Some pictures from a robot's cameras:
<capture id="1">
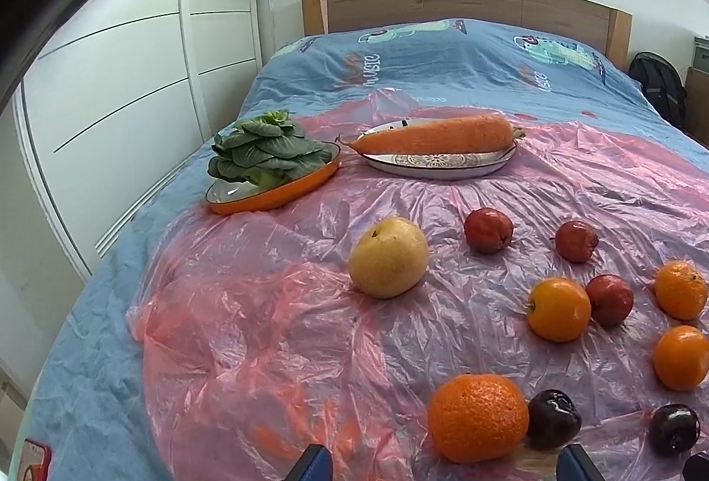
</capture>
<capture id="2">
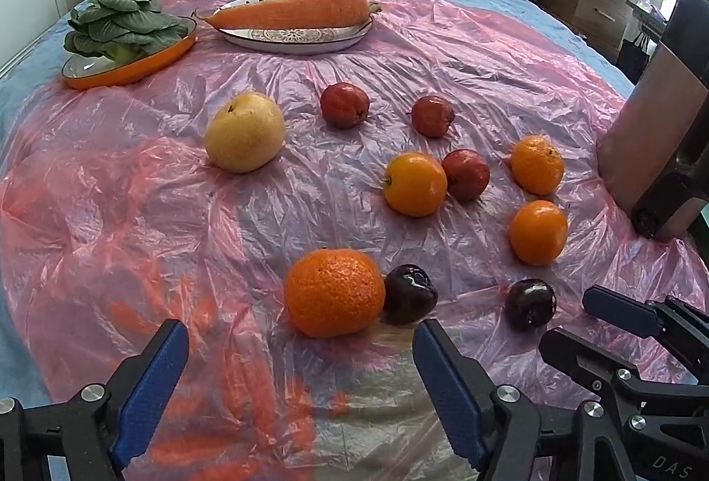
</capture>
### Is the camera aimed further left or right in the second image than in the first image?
right

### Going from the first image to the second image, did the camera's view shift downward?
yes

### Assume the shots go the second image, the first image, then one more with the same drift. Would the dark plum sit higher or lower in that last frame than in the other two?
lower

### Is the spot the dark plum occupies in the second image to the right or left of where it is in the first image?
left

